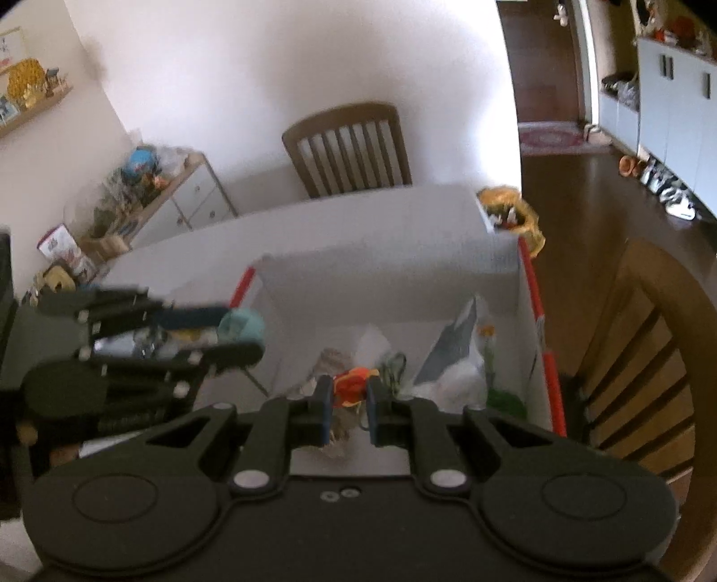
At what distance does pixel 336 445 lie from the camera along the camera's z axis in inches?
10.76

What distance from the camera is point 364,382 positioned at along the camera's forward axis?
0.13 meters

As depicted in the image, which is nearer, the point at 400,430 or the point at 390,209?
the point at 400,430

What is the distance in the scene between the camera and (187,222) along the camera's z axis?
1169 mm

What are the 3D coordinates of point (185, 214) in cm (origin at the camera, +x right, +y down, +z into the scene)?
(-64.4, -35.4, 116.1)

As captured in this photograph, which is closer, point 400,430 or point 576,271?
point 400,430

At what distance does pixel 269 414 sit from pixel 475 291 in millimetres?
275

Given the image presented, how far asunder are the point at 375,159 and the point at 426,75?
385 mm

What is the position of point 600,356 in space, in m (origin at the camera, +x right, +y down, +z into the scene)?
(0.443, 0.091, 0.465)

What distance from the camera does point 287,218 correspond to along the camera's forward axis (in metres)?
0.63

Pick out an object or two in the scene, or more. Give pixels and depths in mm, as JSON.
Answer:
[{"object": "orange-red trinket", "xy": [352, 387], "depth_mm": 129}]

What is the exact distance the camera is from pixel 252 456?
64 mm

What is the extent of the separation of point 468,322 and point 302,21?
1171mm

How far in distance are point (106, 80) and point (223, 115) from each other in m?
0.68

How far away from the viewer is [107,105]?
3.358ft

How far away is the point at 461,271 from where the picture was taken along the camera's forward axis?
302 mm

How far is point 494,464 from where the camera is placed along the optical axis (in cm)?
6.3

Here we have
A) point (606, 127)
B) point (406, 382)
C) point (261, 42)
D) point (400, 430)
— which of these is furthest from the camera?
point (606, 127)
